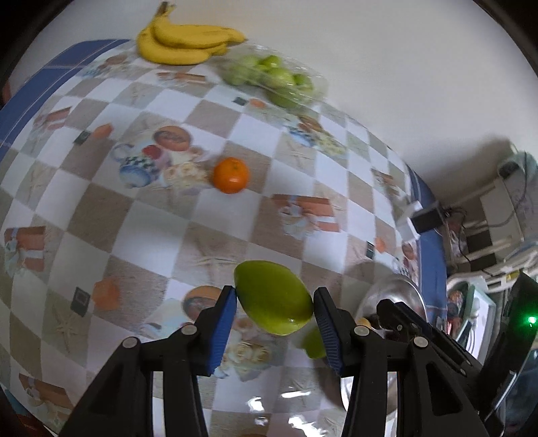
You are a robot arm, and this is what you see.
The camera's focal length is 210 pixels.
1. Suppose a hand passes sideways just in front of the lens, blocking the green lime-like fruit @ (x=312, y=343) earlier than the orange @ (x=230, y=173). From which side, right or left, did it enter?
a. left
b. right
b
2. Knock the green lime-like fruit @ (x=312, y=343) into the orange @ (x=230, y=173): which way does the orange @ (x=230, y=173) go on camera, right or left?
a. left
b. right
a
